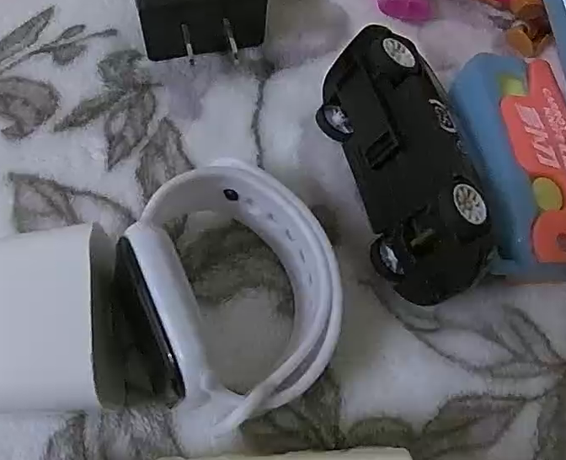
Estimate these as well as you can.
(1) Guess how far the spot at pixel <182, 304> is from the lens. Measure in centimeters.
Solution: 9.6 cm
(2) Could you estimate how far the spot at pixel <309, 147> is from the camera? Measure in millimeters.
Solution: 150 mm
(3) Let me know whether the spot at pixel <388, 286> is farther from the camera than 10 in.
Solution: No
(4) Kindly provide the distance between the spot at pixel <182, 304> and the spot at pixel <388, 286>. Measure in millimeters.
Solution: 61 mm
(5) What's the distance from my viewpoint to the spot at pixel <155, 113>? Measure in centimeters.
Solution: 15.1 cm
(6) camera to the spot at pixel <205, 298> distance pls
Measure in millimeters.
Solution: 130 mm
